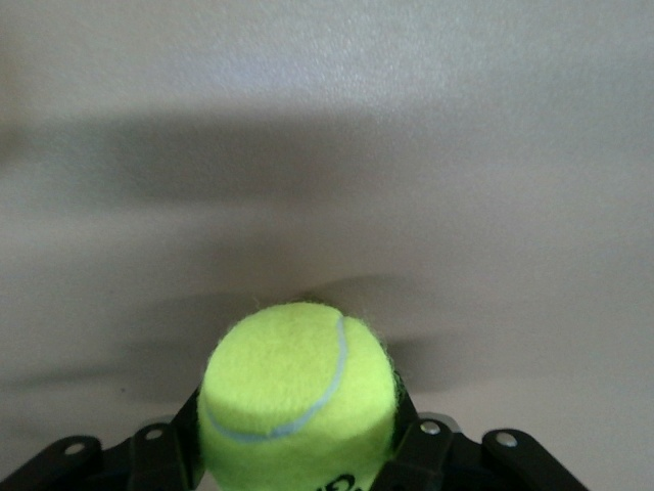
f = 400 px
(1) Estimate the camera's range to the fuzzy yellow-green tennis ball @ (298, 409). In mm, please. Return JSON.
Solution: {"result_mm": 108}
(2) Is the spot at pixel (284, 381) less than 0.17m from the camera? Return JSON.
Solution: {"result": true}
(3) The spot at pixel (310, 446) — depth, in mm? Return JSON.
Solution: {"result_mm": 106}
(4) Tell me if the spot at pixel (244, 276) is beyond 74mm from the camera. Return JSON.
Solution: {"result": true}
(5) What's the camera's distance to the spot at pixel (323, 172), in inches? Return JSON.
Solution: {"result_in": 5.5}
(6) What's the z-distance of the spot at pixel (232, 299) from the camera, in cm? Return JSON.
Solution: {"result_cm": 15.3}
